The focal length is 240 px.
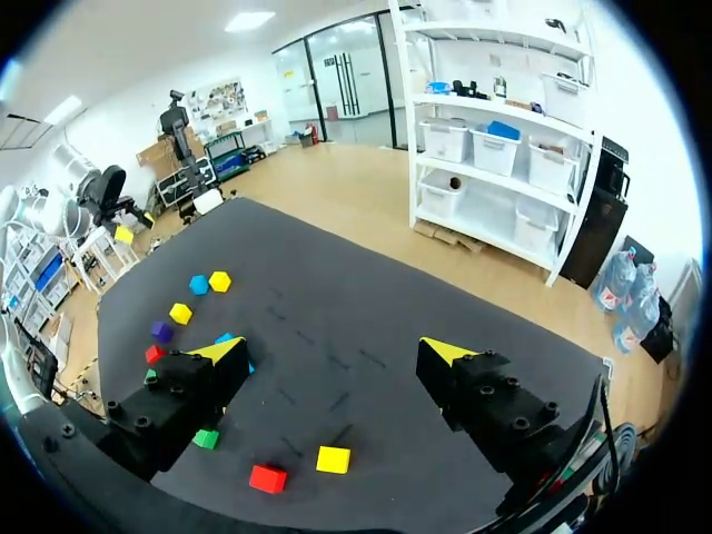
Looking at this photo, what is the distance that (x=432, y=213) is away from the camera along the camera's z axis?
5.096 feet

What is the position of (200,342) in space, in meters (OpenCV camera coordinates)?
(-0.249, 0.150, 0.349)

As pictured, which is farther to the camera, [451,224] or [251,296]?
[451,224]

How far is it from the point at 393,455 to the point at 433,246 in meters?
1.51

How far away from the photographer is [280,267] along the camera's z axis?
46.9 cm

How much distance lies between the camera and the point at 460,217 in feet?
4.76

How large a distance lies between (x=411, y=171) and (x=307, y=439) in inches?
61.89

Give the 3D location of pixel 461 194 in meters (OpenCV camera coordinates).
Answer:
(0.809, -0.429, 1.381)

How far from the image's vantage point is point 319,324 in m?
0.35

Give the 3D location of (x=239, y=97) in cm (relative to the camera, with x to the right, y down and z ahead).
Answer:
(-185.1, -298.4, 330.8)

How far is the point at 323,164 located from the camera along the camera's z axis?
313.0 cm

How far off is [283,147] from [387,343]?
16.132 ft

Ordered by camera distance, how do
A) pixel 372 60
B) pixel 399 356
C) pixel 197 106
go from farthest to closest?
pixel 197 106 → pixel 372 60 → pixel 399 356

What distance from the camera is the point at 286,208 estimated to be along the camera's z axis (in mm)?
2312

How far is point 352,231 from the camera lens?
1830mm

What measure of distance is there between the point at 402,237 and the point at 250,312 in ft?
4.77

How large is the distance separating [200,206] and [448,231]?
7.648 ft

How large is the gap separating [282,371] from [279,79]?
5273 millimetres

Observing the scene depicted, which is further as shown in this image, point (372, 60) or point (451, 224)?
point (372, 60)

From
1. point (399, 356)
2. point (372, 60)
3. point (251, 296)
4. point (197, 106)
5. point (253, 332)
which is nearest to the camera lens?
point (399, 356)

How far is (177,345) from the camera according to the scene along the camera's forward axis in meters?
0.34

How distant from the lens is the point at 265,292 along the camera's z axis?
0.42 m

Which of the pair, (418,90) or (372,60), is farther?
(372,60)
